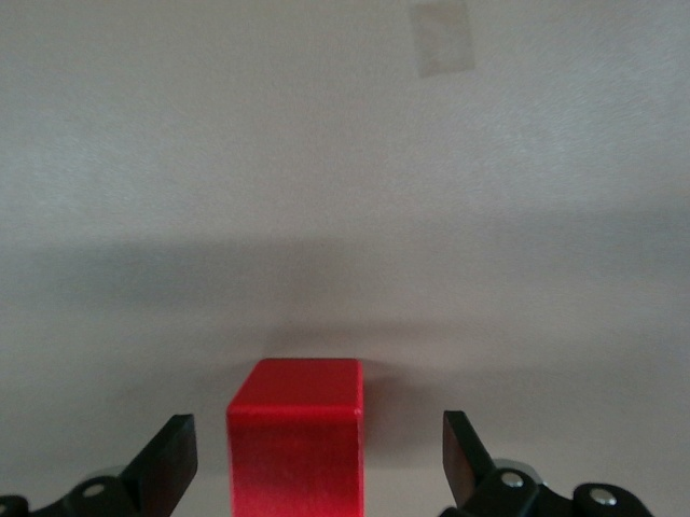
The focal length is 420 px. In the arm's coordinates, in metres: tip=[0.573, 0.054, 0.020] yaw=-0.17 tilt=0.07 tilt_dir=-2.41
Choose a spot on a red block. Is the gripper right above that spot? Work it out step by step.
Red block: at (293, 436)
Where the gripper would land: (322, 421)
Gap right in the picture ≈ -0.008 m
Gap up in the picture ≈ 0.004 m
Picture right, in the arm's axes = (cos(yaw), sin(yaw)) = (cos(-0.17), sin(-0.17)) = (0.986, -0.169)
Picture up, in the arm's axes = (-sin(yaw), cos(yaw)) = (0.169, 0.986)
Move = gap right × picture right + gap up × picture up = -0.008 × (0.986, -0.169) + 0.004 × (0.169, 0.986) = (-0.007, 0.005) m
Target = tip + move = (0.573, 0.054) + (-0.007, 0.005) = (0.566, 0.059) m
Length of the move = √((-0.007)² + 0.005²) = 0.009 m
Lined up (within 0.02 m)? 0.009 < 0.02, so yes
